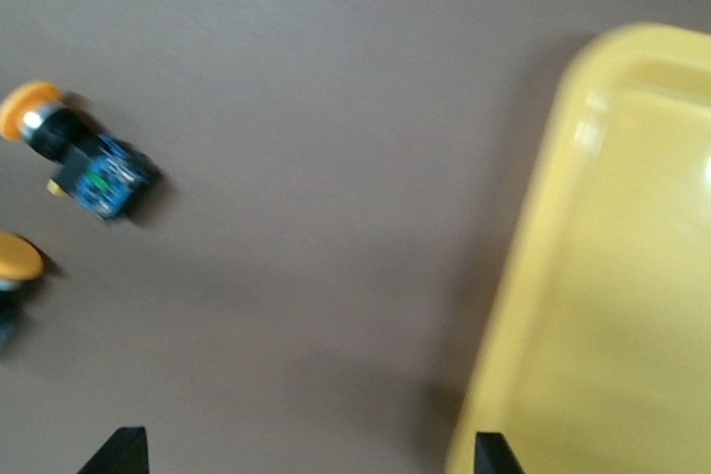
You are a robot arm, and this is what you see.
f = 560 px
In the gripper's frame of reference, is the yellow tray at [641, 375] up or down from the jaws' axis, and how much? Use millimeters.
down by 27 mm
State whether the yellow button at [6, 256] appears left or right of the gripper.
left
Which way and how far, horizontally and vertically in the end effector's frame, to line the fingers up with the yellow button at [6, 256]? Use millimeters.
left by 181 mm / up by 34 mm
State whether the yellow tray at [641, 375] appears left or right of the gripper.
right
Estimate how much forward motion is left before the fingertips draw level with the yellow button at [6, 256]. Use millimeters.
150 mm
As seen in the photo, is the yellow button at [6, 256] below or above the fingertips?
above
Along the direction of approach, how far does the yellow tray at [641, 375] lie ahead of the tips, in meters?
0.125 m
